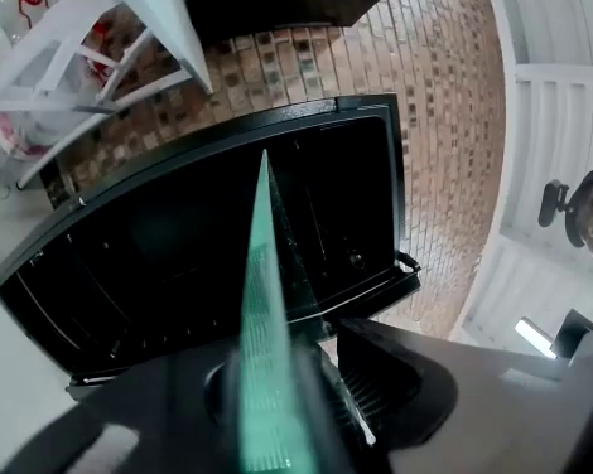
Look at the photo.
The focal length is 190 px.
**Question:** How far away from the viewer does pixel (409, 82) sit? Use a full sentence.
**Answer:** The estimated depth of pixel (409, 82) from the camera is 541 mm.

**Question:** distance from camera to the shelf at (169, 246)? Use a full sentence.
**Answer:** Seen from the camera, the shelf at (169, 246) lies at a depth of 562 mm.

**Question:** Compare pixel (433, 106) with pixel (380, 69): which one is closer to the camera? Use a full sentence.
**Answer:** Of pixel (380, 69) and pixel (433, 106), the one nearer the lens is pixel (380, 69).

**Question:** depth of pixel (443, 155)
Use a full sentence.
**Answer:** The camera's distance to pixel (443, 155) comes out to 726 mm.

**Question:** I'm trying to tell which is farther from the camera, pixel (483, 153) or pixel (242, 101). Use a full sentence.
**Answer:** Between pixel (242, 101) and pixel (483, 153), the one that lies farther from the camera is pixel (483, 153).

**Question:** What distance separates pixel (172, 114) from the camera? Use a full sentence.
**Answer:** From the look of it, pixel (172, 114) is 464 mm from the camera.

